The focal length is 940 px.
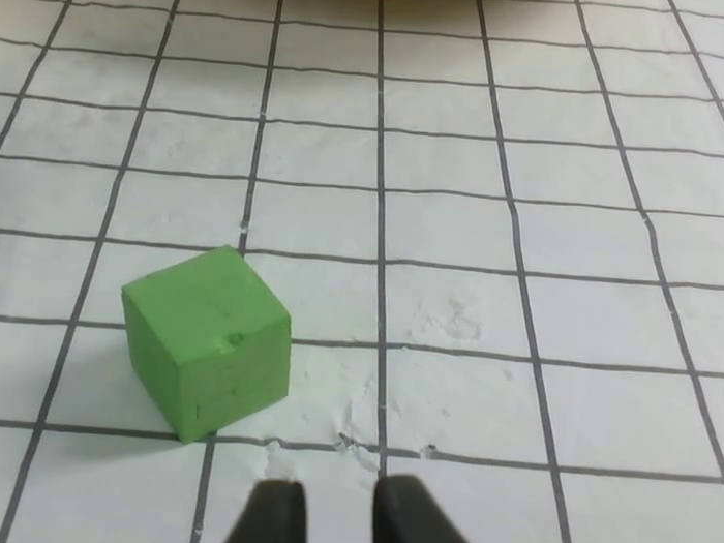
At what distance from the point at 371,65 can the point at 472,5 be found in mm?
79

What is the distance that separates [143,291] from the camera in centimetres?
24.7

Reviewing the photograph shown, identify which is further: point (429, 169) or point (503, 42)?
point (503, 42)

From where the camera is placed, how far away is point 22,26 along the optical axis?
0.41 metres

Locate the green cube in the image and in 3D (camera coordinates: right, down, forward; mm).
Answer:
(207,338), at (-40, 17, 238)

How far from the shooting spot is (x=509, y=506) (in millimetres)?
252

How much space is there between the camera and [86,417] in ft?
0.85

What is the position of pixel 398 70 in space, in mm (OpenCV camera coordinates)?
(16, -87, 412)

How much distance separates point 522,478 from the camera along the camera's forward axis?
0.26 m

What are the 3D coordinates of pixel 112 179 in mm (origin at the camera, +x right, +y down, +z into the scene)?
(-91, -34, 340)

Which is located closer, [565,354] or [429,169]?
[565,354]

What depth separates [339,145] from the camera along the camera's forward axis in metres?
0.37

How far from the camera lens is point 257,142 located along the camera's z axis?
365 mm

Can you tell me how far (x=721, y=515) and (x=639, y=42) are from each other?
0.26 metres

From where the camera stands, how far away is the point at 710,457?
271 millimetres

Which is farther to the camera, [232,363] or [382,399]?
[382,399]

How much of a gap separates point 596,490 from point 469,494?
3.5cm

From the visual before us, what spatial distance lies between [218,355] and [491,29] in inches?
10.46
